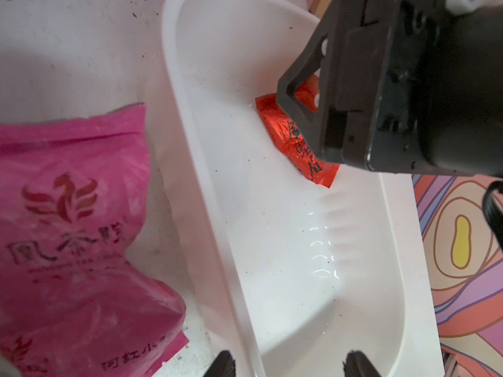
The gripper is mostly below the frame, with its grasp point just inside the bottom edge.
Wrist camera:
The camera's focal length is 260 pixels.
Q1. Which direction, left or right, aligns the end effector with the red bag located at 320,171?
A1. I'd say right.

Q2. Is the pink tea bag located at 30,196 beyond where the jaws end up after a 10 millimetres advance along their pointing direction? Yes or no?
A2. yes

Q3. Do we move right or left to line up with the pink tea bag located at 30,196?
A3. Confirmed: left.

